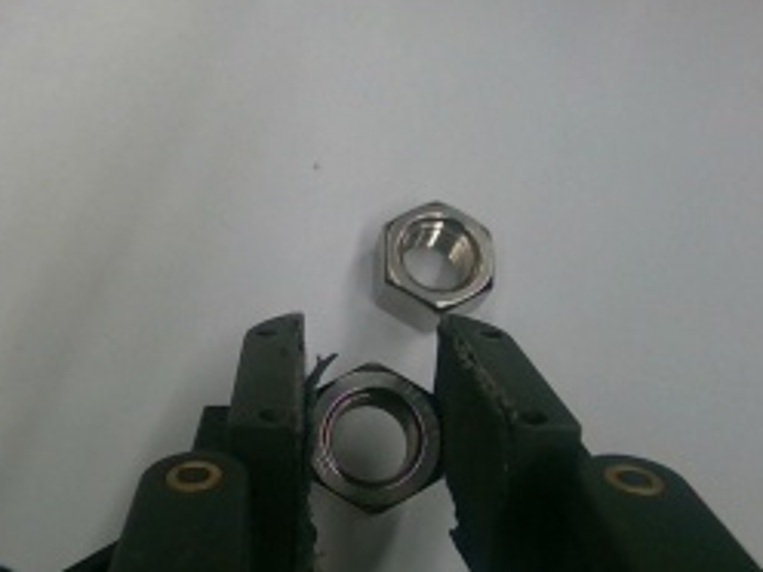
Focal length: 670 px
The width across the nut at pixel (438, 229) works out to 22 mm.
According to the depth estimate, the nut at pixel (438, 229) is 129 mm from the camera.
